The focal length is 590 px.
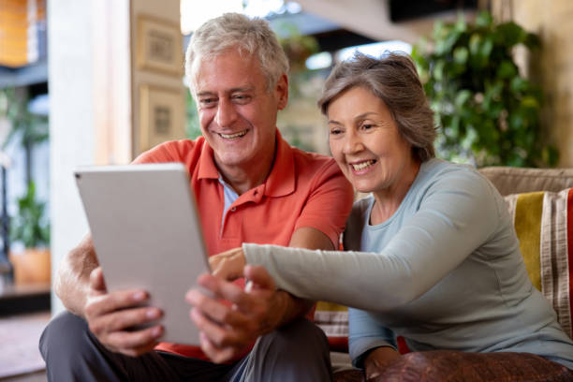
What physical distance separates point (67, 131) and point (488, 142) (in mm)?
2624

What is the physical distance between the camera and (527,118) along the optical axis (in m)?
3.60

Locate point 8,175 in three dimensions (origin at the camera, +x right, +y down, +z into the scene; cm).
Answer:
(-410, -23, 869)

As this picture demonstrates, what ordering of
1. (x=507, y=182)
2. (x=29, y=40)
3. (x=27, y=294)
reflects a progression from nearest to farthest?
(x=507, y=182)
(x=27, y=294)
(x=29, y=40)

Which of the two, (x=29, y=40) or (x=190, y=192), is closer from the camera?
(x=190, y=192)

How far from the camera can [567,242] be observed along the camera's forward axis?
64.2 inches

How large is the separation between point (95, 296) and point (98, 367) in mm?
207

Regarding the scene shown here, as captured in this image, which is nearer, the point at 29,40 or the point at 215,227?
the point at 215,227

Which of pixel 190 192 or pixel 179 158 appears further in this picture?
pixel 179 158

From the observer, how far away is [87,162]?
3592 millimetres

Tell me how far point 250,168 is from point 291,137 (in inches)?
206

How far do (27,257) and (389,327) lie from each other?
5804 millimetres

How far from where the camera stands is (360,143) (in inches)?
54.5

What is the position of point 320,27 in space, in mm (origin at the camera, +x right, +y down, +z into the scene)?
(404, -1930, 6949)

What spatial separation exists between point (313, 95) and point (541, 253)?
555cm

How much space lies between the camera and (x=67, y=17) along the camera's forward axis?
364cm

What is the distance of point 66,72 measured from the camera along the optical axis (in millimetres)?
3652

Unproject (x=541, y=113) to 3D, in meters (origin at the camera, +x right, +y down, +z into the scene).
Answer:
(1.66, -0.50, 3.82)

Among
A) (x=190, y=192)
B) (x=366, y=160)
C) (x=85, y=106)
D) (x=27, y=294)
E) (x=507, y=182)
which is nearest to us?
(x=190, y=192)

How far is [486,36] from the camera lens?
3771 mm

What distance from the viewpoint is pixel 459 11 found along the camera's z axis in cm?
583

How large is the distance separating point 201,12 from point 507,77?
2.35m

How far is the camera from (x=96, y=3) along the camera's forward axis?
11.5 ft
